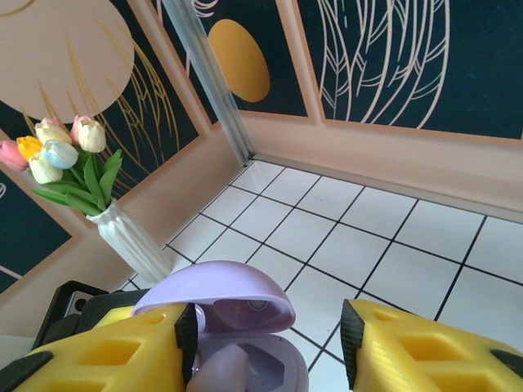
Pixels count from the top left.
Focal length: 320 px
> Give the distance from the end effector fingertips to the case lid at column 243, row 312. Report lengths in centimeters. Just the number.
0.7
